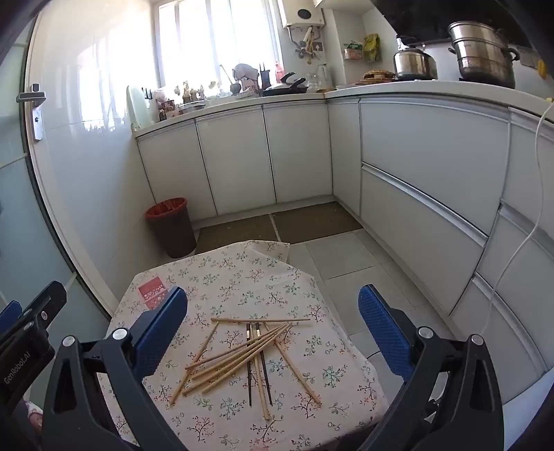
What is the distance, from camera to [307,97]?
1091 mm

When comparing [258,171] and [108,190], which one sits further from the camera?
[258,171]

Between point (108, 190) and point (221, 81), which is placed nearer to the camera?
point (108, 190)

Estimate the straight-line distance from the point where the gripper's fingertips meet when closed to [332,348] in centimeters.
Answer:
34.3

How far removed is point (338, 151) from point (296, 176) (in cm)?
32.3

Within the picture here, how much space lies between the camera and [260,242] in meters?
0.771

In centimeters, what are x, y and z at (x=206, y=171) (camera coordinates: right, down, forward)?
(-41.5, -35.5, 124.3)

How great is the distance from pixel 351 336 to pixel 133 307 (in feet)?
2.399

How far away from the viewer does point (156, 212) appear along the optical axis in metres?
1.172

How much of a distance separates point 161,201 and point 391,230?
135.3 cm

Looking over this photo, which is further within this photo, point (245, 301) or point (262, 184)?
point (262, 184)

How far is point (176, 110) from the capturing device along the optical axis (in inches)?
55.74

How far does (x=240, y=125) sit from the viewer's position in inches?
44.70

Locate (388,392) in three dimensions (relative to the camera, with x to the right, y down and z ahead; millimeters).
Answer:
(346, 488, 430)

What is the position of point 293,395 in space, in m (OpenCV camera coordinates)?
(0.036, 0.302, 0.303)

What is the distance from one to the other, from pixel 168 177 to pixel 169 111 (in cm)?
70.7

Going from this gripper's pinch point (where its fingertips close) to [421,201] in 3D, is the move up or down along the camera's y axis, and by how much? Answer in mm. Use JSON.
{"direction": "up", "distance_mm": 132}

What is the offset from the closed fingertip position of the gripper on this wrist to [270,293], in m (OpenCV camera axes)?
(-0.007, 0.129, 0.411)

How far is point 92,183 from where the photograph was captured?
64.0 centimetres

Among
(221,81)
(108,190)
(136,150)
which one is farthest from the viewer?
(221,81)

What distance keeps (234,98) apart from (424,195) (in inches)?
61.29

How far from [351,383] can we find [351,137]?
41.76 inches

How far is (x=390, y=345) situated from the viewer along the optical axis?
0.073 m

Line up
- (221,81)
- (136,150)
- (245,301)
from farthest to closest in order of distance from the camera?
(221,81) → (136,150) → (245,301)

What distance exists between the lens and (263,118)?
113.7 cm

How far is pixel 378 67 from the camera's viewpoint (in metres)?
1.121

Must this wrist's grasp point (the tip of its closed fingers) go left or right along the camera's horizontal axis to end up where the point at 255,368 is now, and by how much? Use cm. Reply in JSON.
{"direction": "left", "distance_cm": 3.6}
